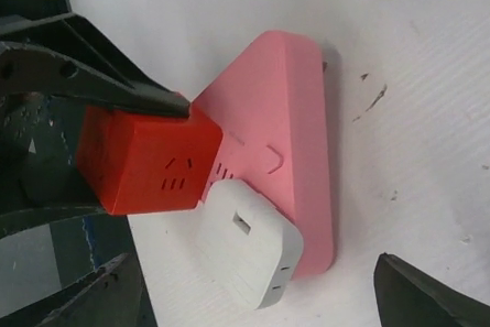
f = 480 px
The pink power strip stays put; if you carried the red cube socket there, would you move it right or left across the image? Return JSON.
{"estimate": "right"}
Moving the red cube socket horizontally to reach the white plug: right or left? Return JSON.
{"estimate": "right"}
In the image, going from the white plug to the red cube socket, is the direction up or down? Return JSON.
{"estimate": "up"}
